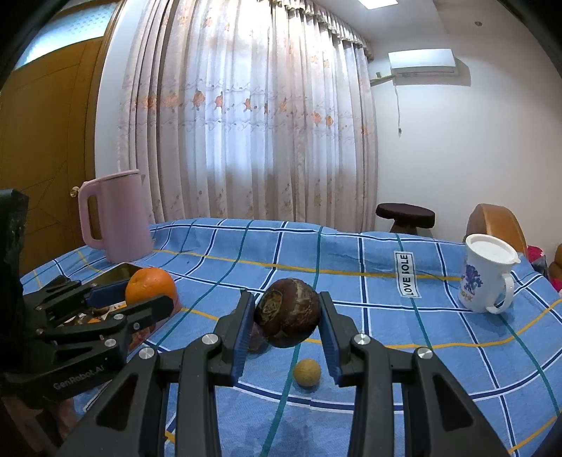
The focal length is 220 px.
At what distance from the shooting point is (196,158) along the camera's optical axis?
1.04m

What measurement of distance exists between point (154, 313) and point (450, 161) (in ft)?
8.37

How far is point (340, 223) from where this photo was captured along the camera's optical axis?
207.4 centimetres

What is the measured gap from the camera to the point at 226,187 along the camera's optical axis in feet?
4.22

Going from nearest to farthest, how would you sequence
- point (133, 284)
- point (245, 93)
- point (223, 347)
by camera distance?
point (223, 347) < point (133, 284) < point (245, 93)

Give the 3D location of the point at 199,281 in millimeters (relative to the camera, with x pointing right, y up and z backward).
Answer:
(-145, -67, -348)

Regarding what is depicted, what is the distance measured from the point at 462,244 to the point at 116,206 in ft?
2.44

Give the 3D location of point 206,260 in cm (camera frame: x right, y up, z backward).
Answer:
(-15.6, -3.8, -41.8)

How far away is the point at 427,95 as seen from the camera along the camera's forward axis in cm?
154.8

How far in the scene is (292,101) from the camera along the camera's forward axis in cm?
132.2

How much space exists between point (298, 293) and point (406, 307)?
23.6 cm

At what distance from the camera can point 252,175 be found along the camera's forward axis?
1329 mm

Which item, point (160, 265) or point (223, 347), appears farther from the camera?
point (160, 265)

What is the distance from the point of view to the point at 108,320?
0.294ft

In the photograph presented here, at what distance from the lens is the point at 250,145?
1254mm

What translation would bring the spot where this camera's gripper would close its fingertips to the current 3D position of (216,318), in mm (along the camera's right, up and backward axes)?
(-88, -62, -129)

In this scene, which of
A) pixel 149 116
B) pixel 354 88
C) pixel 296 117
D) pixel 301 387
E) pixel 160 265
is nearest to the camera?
pixel 301 387

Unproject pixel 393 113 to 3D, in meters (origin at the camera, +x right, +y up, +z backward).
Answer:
(1.267, 1.483, -1.918)

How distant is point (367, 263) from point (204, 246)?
1.095ft

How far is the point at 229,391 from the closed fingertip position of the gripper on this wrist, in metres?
0.11

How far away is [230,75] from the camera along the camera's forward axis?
1045mm

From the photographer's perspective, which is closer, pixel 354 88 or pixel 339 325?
pixel 339 325

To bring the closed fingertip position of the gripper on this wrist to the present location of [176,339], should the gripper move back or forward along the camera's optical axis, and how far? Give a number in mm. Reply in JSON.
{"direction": "forward", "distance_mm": 85}

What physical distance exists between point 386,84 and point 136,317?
2.90 metres

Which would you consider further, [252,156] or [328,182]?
[328,182]

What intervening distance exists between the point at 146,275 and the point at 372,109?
8.630 ft

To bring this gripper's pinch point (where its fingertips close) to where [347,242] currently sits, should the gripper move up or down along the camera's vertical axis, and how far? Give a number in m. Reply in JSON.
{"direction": "up", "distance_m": 0.036}
